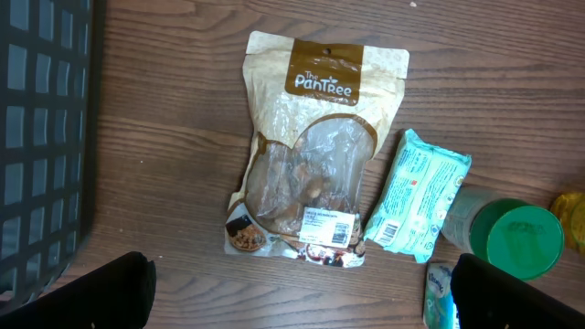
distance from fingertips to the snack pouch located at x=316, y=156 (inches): 8
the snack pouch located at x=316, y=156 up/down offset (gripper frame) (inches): 2 down
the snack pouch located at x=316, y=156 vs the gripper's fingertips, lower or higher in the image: higher
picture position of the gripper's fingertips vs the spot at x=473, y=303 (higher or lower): higher
